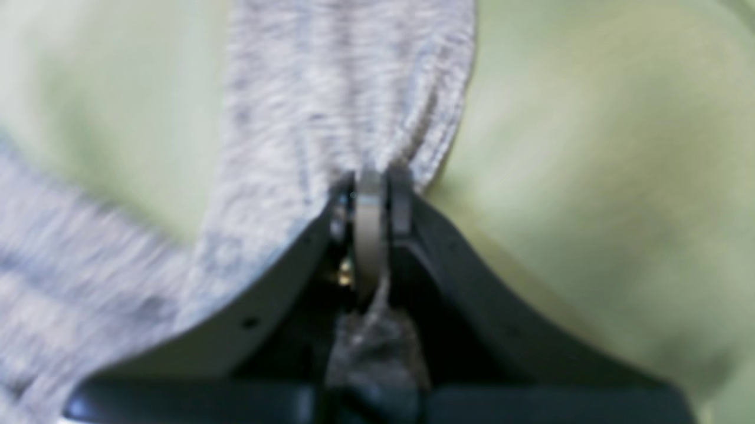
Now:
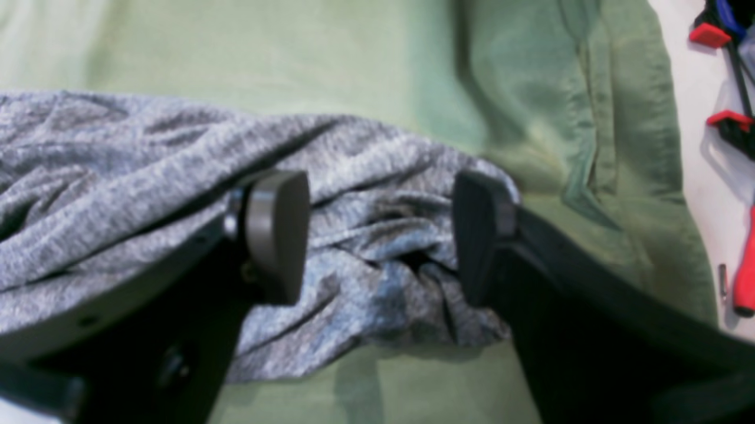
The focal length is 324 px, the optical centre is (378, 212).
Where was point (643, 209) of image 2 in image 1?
out of view
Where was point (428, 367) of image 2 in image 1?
out of view
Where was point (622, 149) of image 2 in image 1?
out of view
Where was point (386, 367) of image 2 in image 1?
out of view
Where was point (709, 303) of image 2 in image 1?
out of view
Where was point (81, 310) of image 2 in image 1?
on the gripper
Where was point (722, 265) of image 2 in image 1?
out of view
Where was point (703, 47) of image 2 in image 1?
out of view
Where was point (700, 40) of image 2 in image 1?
out of view
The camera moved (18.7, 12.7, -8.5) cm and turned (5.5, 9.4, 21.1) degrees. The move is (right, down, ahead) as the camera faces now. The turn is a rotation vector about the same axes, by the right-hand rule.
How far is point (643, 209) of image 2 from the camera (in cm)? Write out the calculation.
Match in image 1: out of view, so can't triangulate
Depth ≈ 20.6 cm
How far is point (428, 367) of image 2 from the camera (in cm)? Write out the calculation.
Match in image 1: out of view, so can't triangulate
Depth ≈ 18.7 cm
